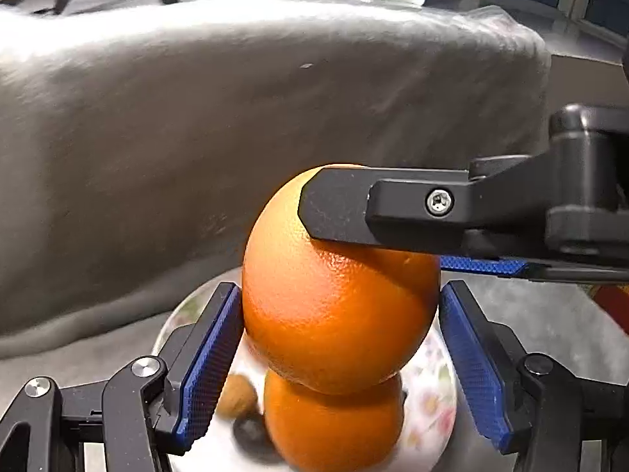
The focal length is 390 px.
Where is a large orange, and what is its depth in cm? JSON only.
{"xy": [334, 316], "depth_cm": 9.0}
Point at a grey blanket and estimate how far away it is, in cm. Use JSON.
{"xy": [42, 180], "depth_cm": 15.5}
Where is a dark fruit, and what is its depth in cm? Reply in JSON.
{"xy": [252, 438], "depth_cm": 17.9}
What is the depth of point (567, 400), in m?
0.061
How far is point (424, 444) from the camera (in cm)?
17.7
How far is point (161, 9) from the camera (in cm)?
18.5
